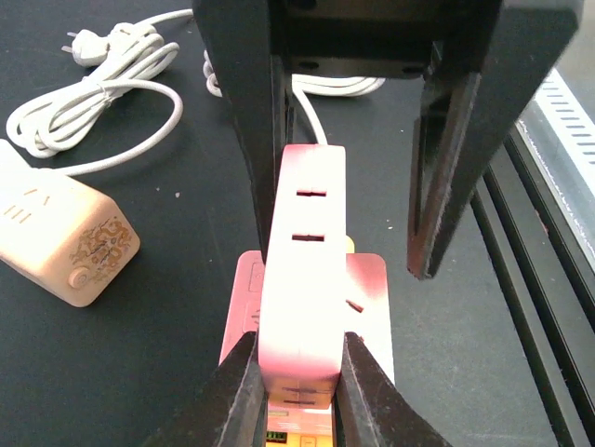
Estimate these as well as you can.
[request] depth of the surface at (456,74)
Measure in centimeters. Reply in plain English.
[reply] The camera sees the surface at (456,74) at a depth of 9.7 cm.
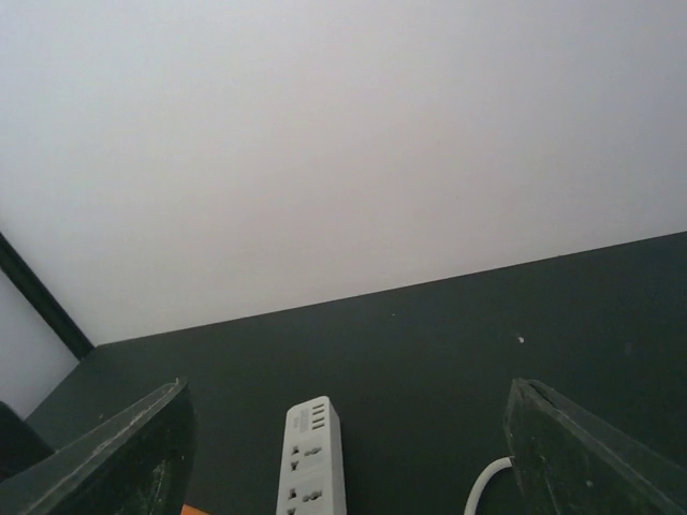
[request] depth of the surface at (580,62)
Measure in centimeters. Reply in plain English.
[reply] The camera sees the surface at (580,62) at a depth of 46.0 cm.
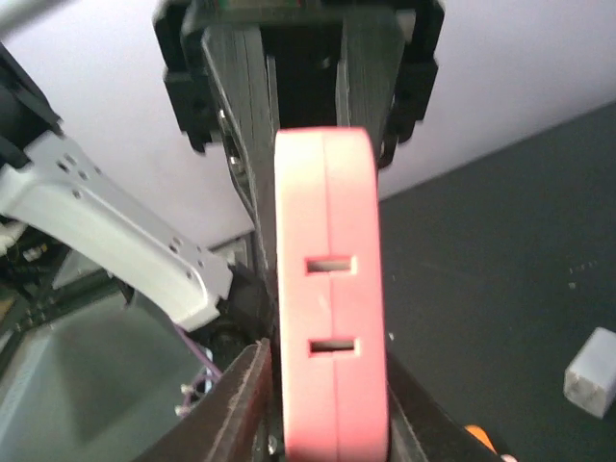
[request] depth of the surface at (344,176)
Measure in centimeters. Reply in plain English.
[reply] The camera sees the surface at (344,176) at a depth of 6.9 cm.
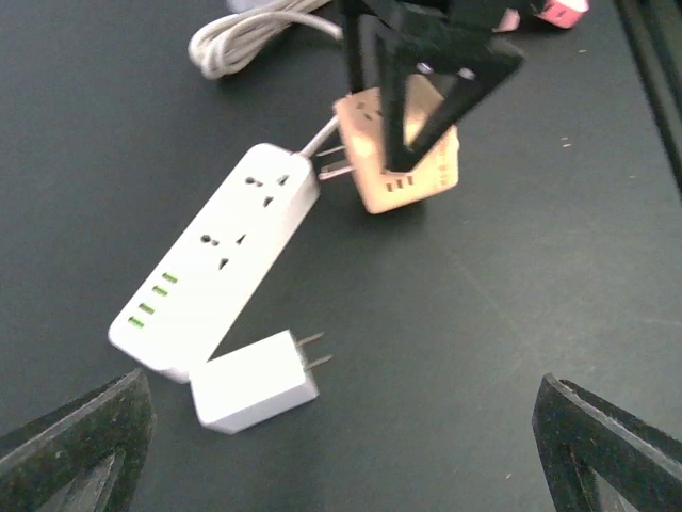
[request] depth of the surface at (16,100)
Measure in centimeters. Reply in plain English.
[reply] The camera sees the surface at (16,100) at a depth of 39.2 cm.
